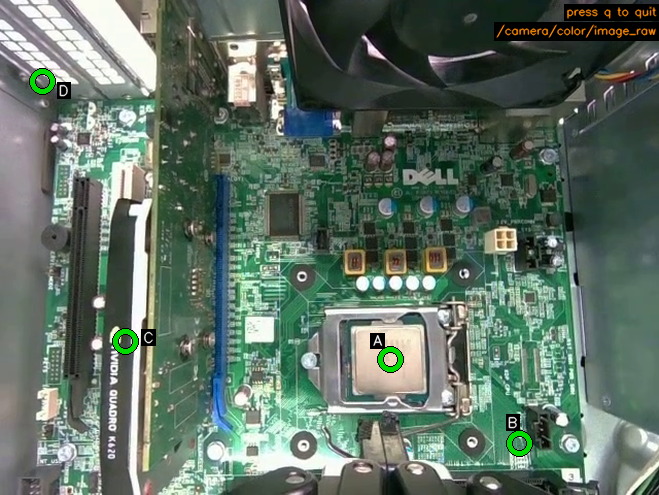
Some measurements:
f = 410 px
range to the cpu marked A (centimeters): 17.9
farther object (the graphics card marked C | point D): point D
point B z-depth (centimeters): 18.1
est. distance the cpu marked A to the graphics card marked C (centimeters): 10.9
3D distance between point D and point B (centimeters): 27.0
